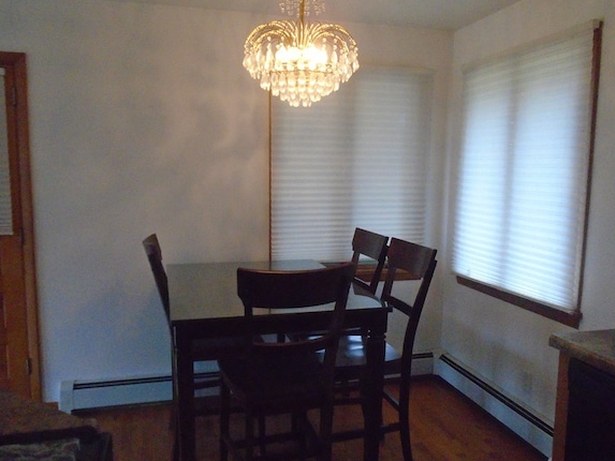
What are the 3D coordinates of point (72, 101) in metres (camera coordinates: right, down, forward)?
(-1.31, -0.72, 2.73)

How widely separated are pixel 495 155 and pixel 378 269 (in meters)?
0.96

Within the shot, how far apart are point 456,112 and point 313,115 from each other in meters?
0.96

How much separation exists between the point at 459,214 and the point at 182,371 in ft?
6.86

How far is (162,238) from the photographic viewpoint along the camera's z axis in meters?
2.92

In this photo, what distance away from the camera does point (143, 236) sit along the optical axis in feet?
9.46

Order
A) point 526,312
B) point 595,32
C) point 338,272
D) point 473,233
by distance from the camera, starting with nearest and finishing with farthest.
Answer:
point 338,272 → point 595,32 → point 526,312 → point 473,233

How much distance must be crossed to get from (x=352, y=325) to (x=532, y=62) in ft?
5.46

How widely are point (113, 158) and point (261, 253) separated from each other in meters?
1.03

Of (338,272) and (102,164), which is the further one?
(102,164)

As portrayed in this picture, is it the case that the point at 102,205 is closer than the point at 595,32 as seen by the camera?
No

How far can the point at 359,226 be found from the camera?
127 inches

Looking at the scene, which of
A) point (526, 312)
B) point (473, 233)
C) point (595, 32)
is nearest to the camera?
point (595, 32)

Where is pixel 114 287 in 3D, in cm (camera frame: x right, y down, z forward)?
(-115, 34, 288)

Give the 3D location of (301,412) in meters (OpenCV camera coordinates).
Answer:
(-0.03, 0.80, 2.11)

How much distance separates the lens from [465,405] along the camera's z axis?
9.77 ft

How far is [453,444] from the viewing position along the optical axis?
2549 mm

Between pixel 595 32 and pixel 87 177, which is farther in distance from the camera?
pixel 87 177

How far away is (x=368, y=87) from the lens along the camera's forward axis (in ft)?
10.3

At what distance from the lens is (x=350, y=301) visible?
2078mm

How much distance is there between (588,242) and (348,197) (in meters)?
1.44

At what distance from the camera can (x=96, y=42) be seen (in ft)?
8.93

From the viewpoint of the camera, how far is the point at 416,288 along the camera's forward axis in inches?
132
